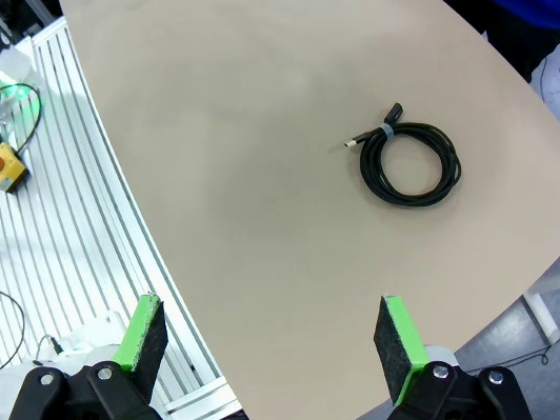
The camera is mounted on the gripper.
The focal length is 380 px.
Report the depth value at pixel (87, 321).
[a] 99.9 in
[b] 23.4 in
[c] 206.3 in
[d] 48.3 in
[b] 23.4 in
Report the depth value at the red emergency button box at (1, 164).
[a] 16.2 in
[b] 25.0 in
[b] 25.0 in
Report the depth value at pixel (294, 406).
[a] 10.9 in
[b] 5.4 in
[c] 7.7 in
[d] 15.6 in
[d] 15.6 in
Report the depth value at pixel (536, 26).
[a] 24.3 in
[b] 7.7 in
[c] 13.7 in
[a] 24.3 in
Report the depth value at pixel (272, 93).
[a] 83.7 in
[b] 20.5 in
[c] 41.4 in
[b] 20.5 in
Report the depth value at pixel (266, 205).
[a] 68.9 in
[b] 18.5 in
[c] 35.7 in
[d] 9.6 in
[b] 18.5 in
